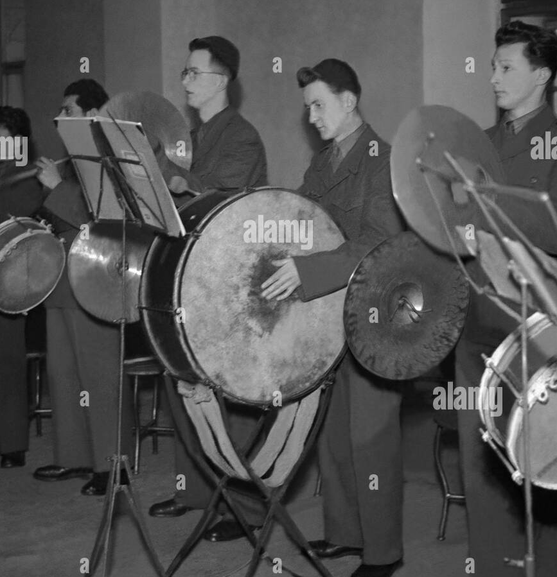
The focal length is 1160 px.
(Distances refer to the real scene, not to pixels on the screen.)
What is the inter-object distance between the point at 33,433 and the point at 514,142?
11.8 ft

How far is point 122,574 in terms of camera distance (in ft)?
12.8

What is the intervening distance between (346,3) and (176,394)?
8.07 feet

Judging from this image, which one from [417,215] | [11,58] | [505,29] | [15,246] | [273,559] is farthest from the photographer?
[11,58]

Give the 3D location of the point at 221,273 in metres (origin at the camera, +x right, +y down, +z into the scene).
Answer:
(-0.16, -0.04, 3.33)

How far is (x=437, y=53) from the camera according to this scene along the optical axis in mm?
5387

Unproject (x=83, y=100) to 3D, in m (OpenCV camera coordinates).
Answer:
(-0.82, -0.80, 4.88)

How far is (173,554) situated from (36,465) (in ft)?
4.66

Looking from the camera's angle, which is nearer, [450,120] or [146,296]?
[450,120]

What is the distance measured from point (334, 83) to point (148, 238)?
97 cm

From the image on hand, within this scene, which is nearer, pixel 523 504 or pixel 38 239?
pixel 523 504

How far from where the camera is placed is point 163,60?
254 inches

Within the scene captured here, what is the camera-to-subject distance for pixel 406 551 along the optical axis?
13.5 ft

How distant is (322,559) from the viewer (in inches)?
159

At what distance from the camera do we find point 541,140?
3.22 metres

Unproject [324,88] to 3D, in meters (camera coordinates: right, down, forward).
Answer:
(0.15, -0.65, 3.76)

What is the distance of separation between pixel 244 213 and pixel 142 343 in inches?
98.7

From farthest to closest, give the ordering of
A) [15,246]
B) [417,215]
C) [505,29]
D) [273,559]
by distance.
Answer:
[15,246]
[273,559]
[505,29]
[417,215]

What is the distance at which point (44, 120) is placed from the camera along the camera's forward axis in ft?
24.8

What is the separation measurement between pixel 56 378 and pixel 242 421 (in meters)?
1.06

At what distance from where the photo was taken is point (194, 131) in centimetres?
436

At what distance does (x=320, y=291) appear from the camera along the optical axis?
3.42m

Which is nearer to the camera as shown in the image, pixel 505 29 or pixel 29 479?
pixel 505 29
